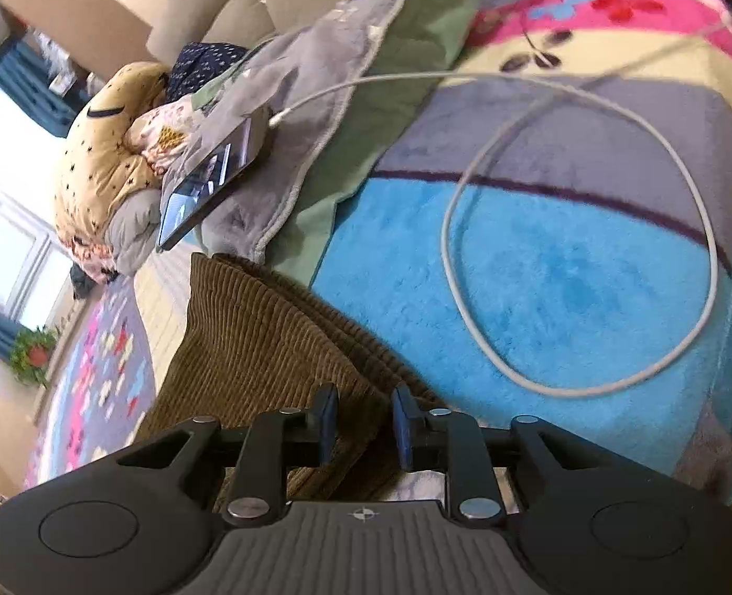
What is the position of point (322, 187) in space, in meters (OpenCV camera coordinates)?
(-0.032, -0.080, 0.276)

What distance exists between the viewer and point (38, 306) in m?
2.116

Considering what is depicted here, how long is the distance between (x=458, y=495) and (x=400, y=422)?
44 millimetres

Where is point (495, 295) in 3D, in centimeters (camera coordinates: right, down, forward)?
(5.9, -0.1, 17.4)

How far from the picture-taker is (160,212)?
35.10 inches

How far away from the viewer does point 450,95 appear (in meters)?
0.273

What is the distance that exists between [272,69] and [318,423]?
389mm

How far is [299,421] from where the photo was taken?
96 mm

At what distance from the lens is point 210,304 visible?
269mm

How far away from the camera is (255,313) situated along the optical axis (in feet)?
0.730

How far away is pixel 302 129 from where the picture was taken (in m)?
0.264

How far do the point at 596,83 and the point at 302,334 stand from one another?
22.7 cm

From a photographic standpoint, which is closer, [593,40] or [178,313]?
[593,40]

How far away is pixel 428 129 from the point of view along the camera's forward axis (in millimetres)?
267

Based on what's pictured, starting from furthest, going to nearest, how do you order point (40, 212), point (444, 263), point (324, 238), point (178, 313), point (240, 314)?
1. point (40, 212)
2. point (178, 313)
3. point (324, 238)
4. point (240, 314)
5. point (444, 263)

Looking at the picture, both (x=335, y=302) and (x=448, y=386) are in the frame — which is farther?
(x=335, y=302)

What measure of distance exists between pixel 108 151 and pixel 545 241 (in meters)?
1.106

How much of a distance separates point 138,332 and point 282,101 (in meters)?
0.529

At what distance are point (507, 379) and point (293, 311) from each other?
0.353ft

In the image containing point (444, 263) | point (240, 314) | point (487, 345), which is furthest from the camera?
point (240, 314)

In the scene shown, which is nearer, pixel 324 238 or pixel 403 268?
pixel 403 268

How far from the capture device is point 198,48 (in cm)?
83.0

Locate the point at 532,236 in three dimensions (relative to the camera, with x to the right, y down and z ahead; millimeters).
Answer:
(79, -29, 174)
